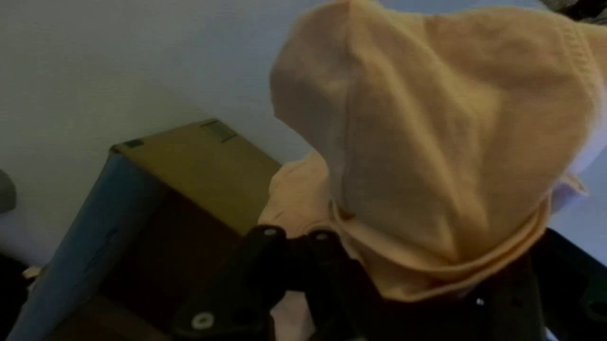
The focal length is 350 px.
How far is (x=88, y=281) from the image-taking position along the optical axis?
0.468 m

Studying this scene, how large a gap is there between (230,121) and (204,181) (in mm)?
233

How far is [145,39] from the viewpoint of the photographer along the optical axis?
530mm

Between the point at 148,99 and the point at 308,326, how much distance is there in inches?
20.79

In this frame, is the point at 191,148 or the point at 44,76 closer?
the point at 191,148

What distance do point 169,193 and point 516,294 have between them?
547 millimetres

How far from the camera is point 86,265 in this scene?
1.358 ft

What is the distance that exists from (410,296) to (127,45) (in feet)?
1.902

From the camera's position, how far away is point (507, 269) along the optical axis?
3.75 inches

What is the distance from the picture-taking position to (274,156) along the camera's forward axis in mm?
554

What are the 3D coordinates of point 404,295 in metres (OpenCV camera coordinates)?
(0.028, 0.034, 0.097)

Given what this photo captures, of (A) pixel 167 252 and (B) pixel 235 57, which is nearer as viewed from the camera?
(B) pixel 235 57

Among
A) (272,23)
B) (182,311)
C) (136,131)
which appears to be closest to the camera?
(182,311)

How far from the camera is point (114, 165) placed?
0.983 ft

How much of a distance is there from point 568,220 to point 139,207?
63.1 centimetres

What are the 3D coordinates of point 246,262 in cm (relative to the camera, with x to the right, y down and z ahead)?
(-1.8, 2.8, 10.8)

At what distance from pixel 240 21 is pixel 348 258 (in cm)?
48.5

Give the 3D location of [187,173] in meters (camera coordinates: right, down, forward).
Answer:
(-0.109, 0.001, 0.324)

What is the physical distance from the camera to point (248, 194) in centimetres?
37.1

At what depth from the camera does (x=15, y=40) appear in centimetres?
54.9

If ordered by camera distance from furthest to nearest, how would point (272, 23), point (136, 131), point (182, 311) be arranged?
point (136, 131) → point (272, 23) → point (182, 311)

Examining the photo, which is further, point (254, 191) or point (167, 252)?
point (167, 252)

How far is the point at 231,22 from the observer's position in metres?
0.512
